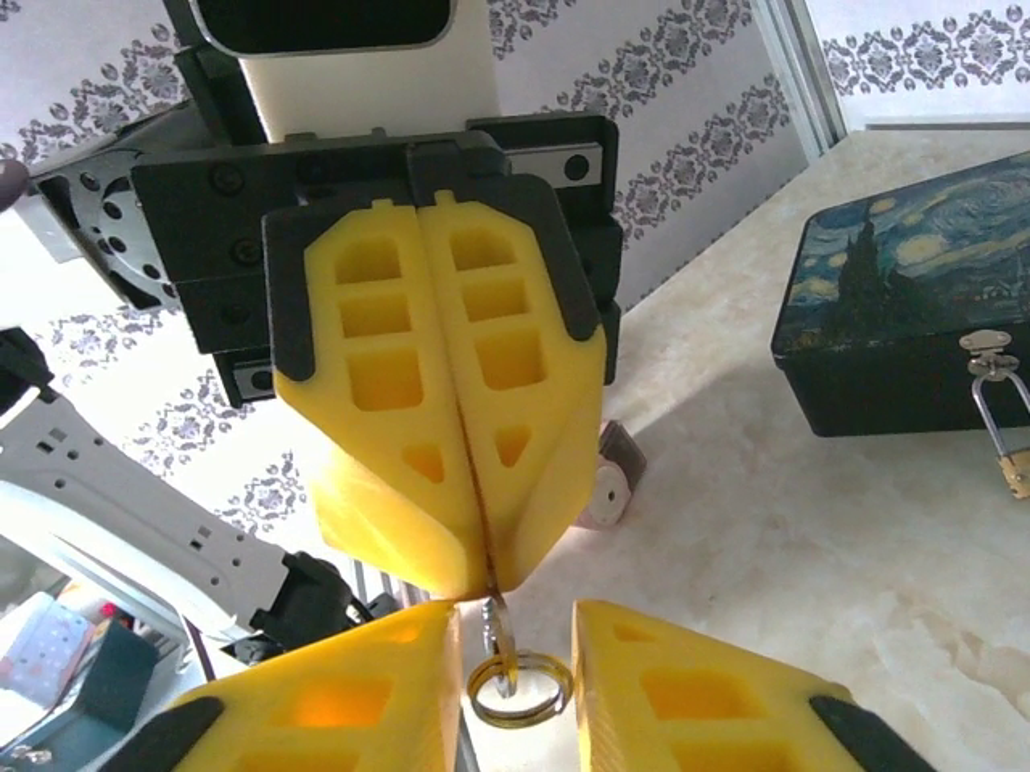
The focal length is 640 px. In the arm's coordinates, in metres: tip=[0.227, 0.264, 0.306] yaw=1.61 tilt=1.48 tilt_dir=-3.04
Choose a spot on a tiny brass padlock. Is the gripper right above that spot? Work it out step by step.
Tiny brass padlock: at (1011, 467)
Going straight down, the gripper lands at: (519, 631)
Error right in the picture ≈ 0.156 m
Error up in the picture ≈ 0.212 m
Picture right, in the arm's axes = (cos(yaw), sin(yaw)) = (cos(1.61), sin(1.61)) = (-0.039, 0.999)
Picture up, in the arm's axes = (-sin(yaw), cos(yaw)) = (-0.999, -0.039)
Move = error right · picture right + error up · picture up = 0.156 · (-0.039, 0.999) + 0.212 · (-0.999, -0.039) = (-0.218, 0.148) m
New position = tip + move = (0.227, 0.264) + (-0.218, 0.148) = (0.009, 0.412) m
Length of the move = √((-0.218)² + 0.148²) = 0.263 m
Lined up (within 0.02 m)? 0.263 ≥ 0.02, so no
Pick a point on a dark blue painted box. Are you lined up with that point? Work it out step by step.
Dark blue painted box: at (894, 346)
Going straight down, the gripper lands at: (519, 631)
Error right in the picture ≈ 0.139 m
Error up in the picture ≈ 0.275 m
Picture right, in the arm's axes = (cos(yaw), sin(yaw)) = (cos(1.61), sin(1.61)) = (-0.039, 0.999)
Picture up, in the arm's axes = (-sin(yaw), cos(yaw)) = (-0.999, -0.039)
Move = error right · picture right + error up · picture up = 0.139 · (-0.039, 0.999) + 0.275 · (-0.999, -0.039) = (-0.280, 0.128) m
New position = tip + move = (0.227, 0.264) + (-0.280, 0.128) = (-0.053, 0.392) m
Length of the move = √((-0.280)² + 0.128²) = 0.308 m
Lined up (within 0.02 m)? 0.308 ≥ 0.02, so no
